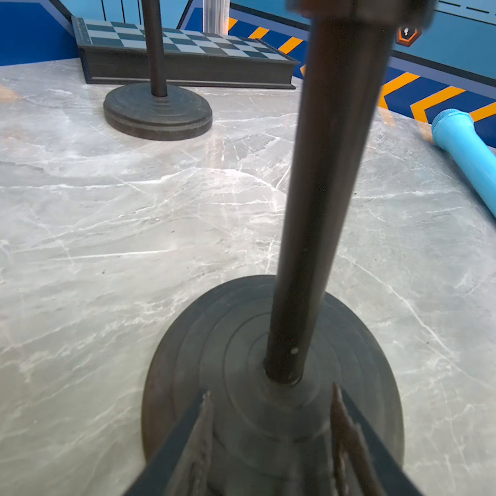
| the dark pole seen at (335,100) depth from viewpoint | 4.9cm |
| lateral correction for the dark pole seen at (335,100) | Right |
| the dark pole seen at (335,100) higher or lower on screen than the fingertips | Higher |
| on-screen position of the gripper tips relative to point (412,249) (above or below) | Below |
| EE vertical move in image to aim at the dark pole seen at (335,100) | Up |
